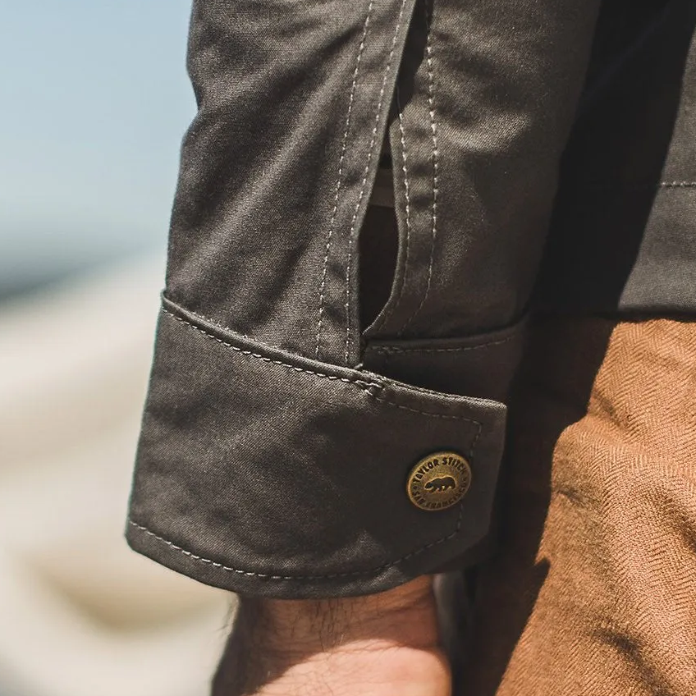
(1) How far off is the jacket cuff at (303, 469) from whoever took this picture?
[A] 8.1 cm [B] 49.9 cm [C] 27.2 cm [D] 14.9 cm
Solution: B
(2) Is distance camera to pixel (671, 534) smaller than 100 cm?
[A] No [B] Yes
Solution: B
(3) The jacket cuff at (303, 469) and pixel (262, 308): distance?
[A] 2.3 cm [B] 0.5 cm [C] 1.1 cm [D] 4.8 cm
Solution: D
